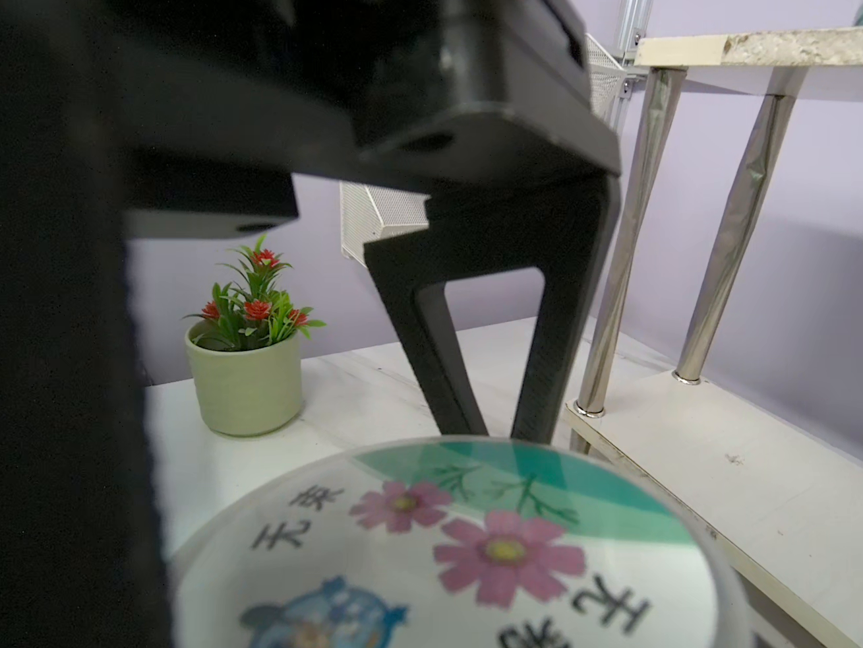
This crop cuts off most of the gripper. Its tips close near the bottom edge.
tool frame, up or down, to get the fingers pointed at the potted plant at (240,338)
The gripper should go down.
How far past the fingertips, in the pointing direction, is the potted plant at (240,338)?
Something like 0.330m.
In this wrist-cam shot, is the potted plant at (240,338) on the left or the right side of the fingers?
Left for the potted plant at (240,338).
